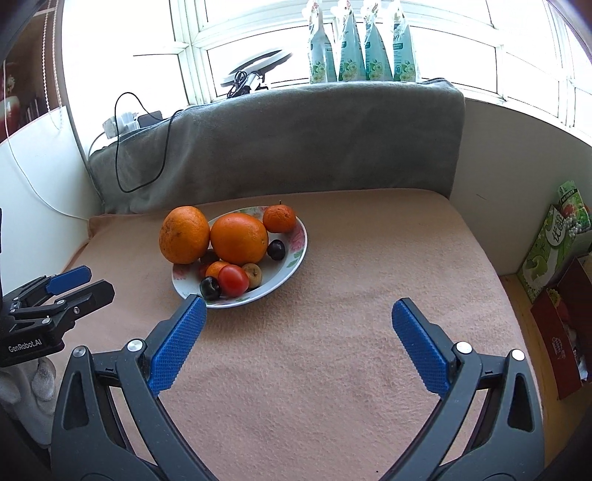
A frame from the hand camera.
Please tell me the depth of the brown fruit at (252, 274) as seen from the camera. 23.8 cm.
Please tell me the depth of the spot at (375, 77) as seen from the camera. 38.2 cm.
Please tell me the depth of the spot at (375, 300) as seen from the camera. 21.3 cm.
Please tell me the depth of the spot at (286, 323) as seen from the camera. 21.0 cm.
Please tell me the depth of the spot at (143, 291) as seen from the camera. 27.2 cm.
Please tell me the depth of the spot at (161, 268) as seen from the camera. 30.6 cm.
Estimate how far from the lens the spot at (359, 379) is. 15.2 cm.
